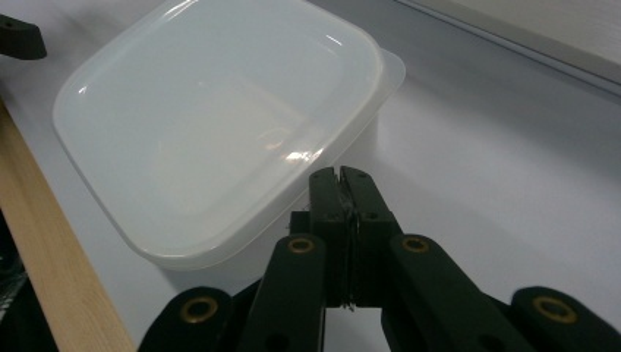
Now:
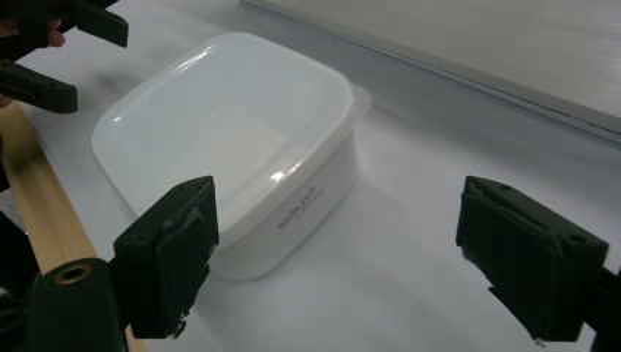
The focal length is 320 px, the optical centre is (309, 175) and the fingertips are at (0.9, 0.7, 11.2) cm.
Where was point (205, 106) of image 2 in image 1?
[194, 69]
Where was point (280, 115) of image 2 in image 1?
[292, 84]
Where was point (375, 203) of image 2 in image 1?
[398, 189]
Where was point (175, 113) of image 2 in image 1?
[155, 78]
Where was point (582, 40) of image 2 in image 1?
out of view
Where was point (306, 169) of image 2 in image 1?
[328, 157]
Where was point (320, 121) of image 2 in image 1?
[343, 95]
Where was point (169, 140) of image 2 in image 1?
[148, 114]
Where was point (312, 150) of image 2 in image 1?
[335, 134]
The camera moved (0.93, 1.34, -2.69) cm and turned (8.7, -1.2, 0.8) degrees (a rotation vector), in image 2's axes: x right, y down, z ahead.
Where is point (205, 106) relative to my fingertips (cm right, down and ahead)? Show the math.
Same point in image 1: (194, 69)
Lens distortion: small
Corrected for the turn = (194, 69) rotated by (-8.7, 1.2, -0.8) degrees = (205, 123)
Parallax in y = 123 − 106 = 17 px
Pixels from centre = 123 − 175 = -52 px
Depth = (focal length × move down − pixels from centre × move ahead) ÷ parallax = (320 × 1.34 − (-52) × (-2.69)) ÷ 17 = (428.8 − 139.88) ÷ 17 = 288.92 ÷ 17 = 17.0 cm
Right of the camera = (x − centre x) × depth ÷ focal length = (205 − 309) × 17.0 ÷ 320 = -5.5 cm
Down from the camera = (y − centre y) × depth ÷ focal length = (106 − 175) × 17.0 ÷ 320 = -3.7 cm
Offset = (right, down, depth) − fingertips = (-5.5, -3.7, 17.0) − (0.9, 0.7, 11.2) = (-6.4, -4.4, 5.8) cm
Between the fingers? no
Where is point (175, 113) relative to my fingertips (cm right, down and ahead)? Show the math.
Same point in image 1: (155, 78)
Lens distortion: small
Corrected for the turn = (155, 78) rotated by (-8.7, 1.2, -0.8) degrees = (167, 132)
Parallax in y = 132 − 113 = 19 px
Pixels from centre = 132 − 175 = -43 px
Depth = (focal length × move down − pixels from centre × move ahead) ÷ parallax = (320 × 1.34 − (-43) × (-2.69)) ÷ 19 = (428.8 − 115.67) ÷ 19 = 313.13 ÷ 19 = 16.5 cm
Right of the camera = (x − centre x) × depth ÷ focal length = (175 − 309) × 16.5 ÷ 320 = -6.9 cm
Down from the camera = (y − centre y) × depth ÷ focal length = (113 − 175) × 16.5 ÷ 320 = -3.2 cm
Offset = (right, down, depth) − fingertips = (-6.9, -3.2, 16.5) − (0.9, 0.7, 11.2) = (-7.8, -3.9, 5.3) cm
Between the fingers? no
